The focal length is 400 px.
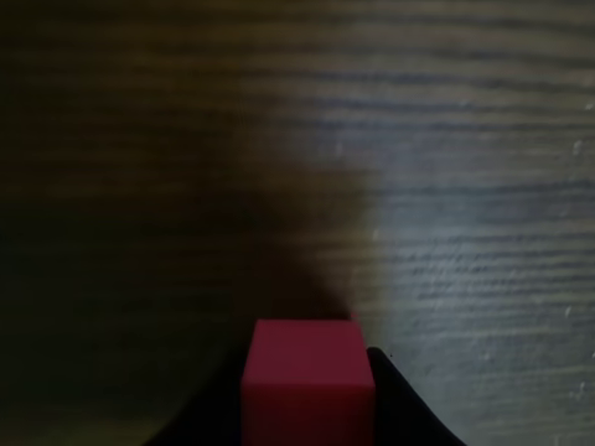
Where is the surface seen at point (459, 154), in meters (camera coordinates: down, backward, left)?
(-0.017, -0.097, -0.039)

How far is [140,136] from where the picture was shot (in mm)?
89

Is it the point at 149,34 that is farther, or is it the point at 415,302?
the point at 415,302

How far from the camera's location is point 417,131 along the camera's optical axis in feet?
0.31

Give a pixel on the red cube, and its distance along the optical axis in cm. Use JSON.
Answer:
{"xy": [308, 373], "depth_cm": 7.9}

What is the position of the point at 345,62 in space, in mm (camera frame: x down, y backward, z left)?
(-36, -90, -11)

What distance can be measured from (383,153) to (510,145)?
0.03 metres

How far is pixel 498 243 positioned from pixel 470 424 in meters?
0.06

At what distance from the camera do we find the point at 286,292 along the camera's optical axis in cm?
10.2

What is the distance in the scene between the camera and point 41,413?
0.10 metres

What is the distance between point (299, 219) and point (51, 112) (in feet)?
0.20

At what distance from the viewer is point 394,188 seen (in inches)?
3.84

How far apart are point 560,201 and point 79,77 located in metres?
0.12

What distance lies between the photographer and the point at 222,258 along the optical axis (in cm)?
9.8

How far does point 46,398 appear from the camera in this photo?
0.337ft

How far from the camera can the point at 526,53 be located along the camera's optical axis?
0.305 feet
